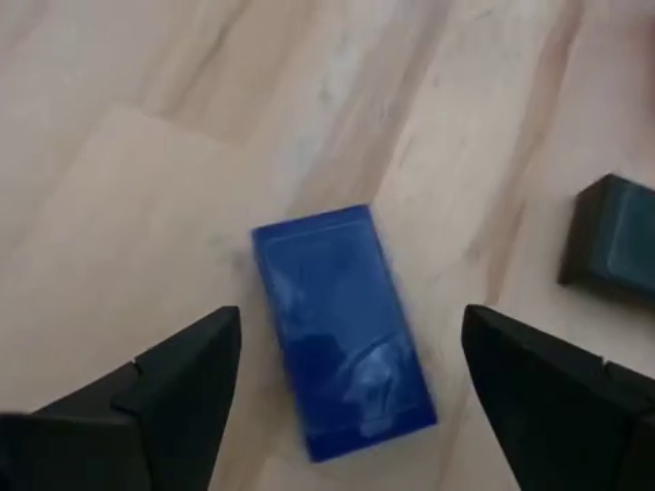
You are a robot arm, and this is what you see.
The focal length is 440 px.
[request] Compute the depth of pixel (636, 165) in camera coordinates.
[reply] 6.0 inches
[request] Does the small glossy blue rectangular block at (344, 332) fall at a range of less than 9 inches from the camera? (Y/N)
[reply] Y
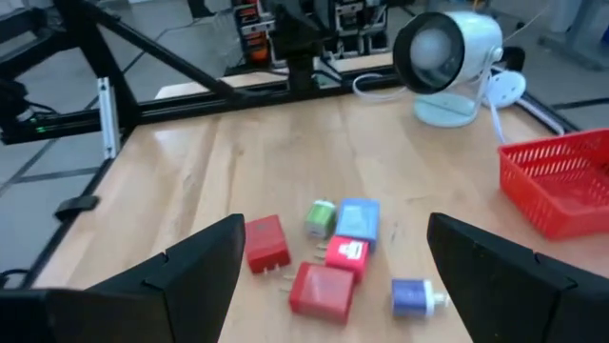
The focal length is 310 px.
[request] Compute the depth of the red block at (266, 241) in camera coordinates.
[reply] 13.2 inches
[request] Does pixel (360, 329) fall at a range of less than 5.8 inches from the camera? (Y/N)
[reply] N
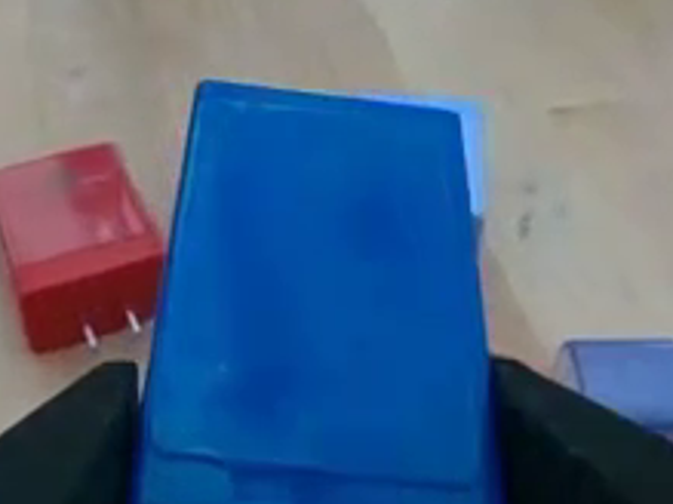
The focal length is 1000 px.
[request] Compute the depth of the red block at (72, 241) in camera coordinates.
[reply] 10.9 inches
[request] Does pixel (668, 385) fall at a range of less than 7 inches from the camera? (Y/N)
[reply] N
